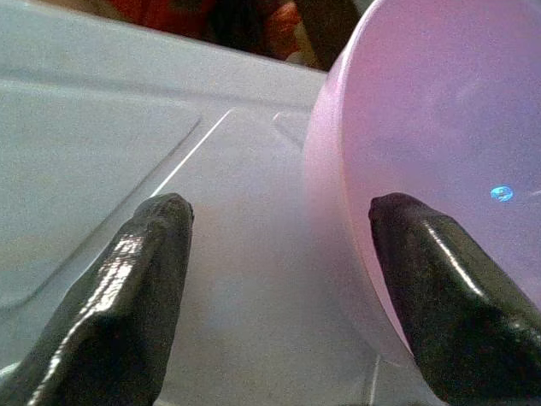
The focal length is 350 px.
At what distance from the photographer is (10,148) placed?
8.7 cm

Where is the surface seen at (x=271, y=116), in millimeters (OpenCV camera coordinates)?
(0, -38, 149)

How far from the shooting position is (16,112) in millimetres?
90

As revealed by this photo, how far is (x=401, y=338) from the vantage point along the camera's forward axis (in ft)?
0.27

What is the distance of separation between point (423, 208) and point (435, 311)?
0.02 metres

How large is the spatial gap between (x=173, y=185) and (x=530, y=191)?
0.511ft

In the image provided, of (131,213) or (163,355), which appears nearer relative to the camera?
(163,355)

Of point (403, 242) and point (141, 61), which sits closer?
point (403, 242)

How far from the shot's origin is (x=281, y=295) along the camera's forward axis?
0.12 m

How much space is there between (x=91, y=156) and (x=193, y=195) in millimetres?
32

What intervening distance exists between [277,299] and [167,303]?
0.05 metres

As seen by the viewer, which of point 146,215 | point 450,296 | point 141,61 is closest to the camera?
point 450,296

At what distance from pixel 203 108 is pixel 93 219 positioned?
0.194ft

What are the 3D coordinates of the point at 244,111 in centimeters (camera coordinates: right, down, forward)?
(-1.1, -3.7, 14.1)

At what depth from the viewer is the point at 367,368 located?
0.426ft

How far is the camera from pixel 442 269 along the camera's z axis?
0.213ft

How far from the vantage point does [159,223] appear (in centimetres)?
7.8

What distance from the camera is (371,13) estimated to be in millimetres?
89

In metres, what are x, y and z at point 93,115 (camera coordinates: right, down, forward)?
(-0.053, -0.026, 0.102)

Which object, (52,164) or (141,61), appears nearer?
(52,164)

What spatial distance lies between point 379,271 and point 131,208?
0.07 metres

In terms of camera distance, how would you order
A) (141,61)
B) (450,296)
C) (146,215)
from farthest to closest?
1. (141,61)
2. (146,215)
3. (450,296)

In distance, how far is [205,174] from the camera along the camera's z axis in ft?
0.39
